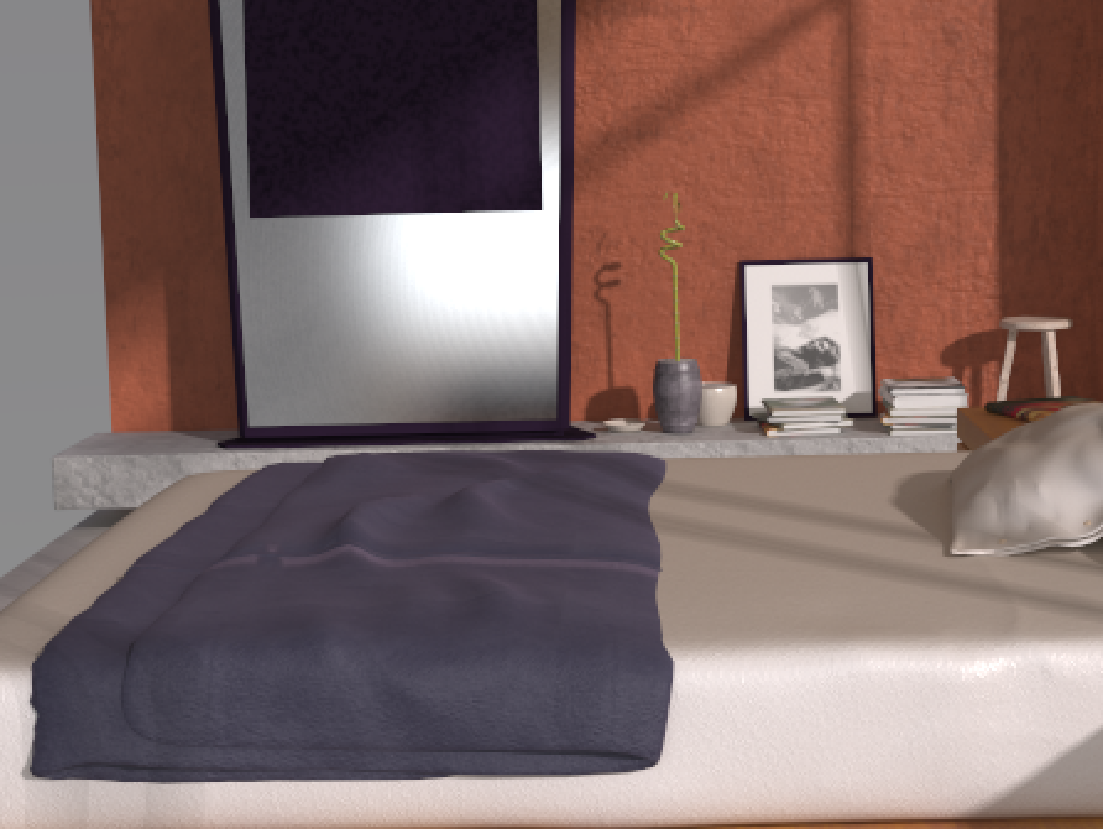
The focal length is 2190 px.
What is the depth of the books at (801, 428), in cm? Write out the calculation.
Endpoints: (762, 428), (851, 427)
Real size ≈ 29.6 cm
Size in pixels = √((851 - 762)² + (428 - 427)²) = 89 px
Depth = focal length · real size / size in pixels = 2190 · 29.6 / 89 = 728.4 cm
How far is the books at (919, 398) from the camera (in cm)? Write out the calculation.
Endpoints: (880, 397), (967, 396)
Real size ≈ 29.0 cm
Size in pixels = √((967 - 880)² + (397 - 396)²) = 87 px
Depth = focal length · real size / size in pixels = 2190 · 29.0 / 87 = 730.0 cm
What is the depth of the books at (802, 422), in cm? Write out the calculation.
Endpoints: (763, 426), (852, 421)
Real size ≈ 30.0 cm
Size in pixels = √((852 - 763)² + (426 - 421)²) = 89 px
Depth = focal length · real size / size in pixels = 2190 · 30.0 / 89 = 738.2 cm
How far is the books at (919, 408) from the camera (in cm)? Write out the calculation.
Endpoints: (883, 403), (966, 405)
Real size ≈ 27.6 cm
Size in pixels = √((966 - 883)² + (405 - 403)²) = 83 px
Depth = focal length · real size / size in pixels = 2190 · 27.6 / 83 = 728.2 cm
